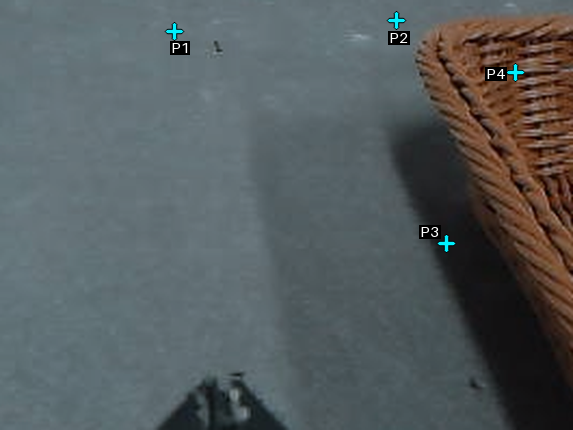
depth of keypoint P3 ~14.4 in.
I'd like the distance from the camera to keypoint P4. ~15.2 in.
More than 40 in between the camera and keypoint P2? No.
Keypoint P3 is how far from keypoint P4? ~2.9 in.
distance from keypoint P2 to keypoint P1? ~4.8 in.
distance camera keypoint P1 ~20.2 in.
